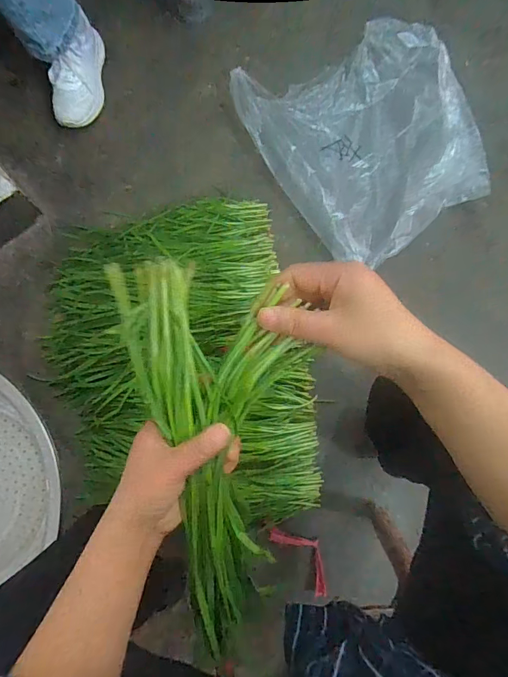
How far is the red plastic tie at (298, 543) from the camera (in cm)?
74.0
